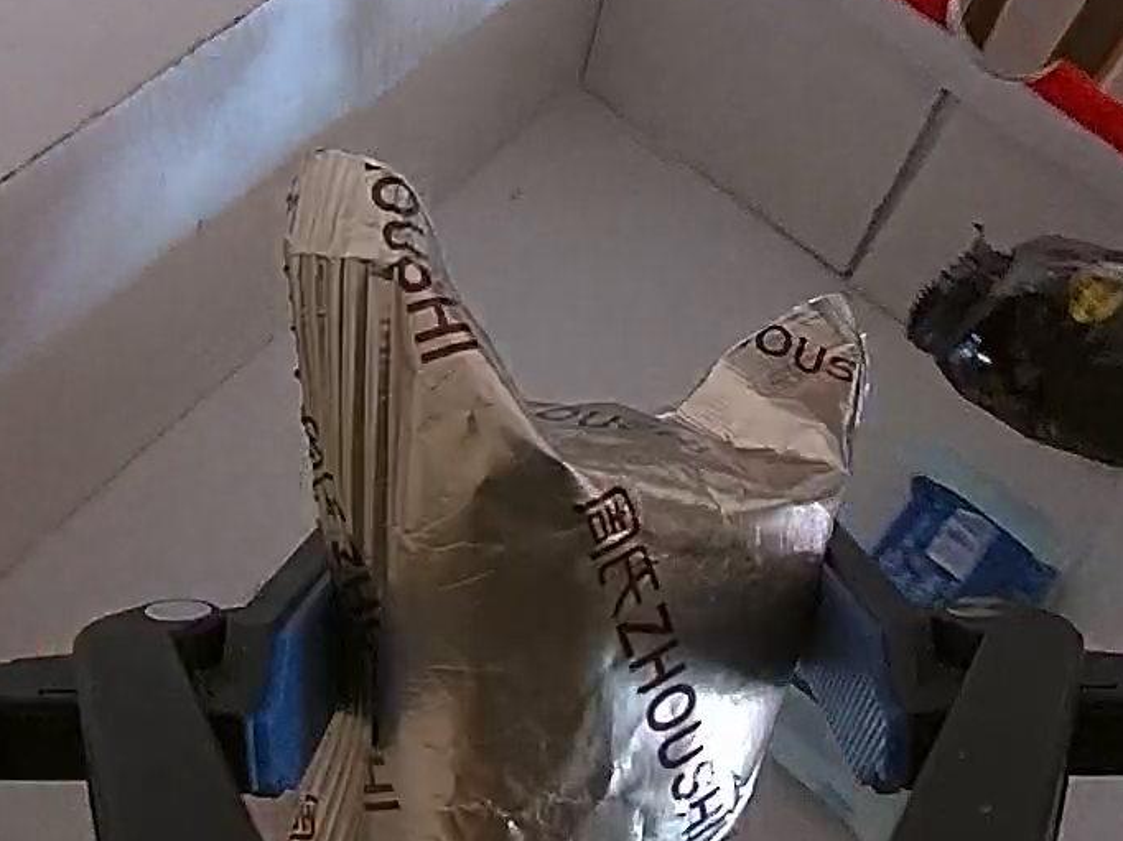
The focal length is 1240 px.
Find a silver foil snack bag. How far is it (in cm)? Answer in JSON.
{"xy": [585, 596], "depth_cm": 11.5}
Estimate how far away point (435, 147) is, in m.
0.319
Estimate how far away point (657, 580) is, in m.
0.117
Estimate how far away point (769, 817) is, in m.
0.256
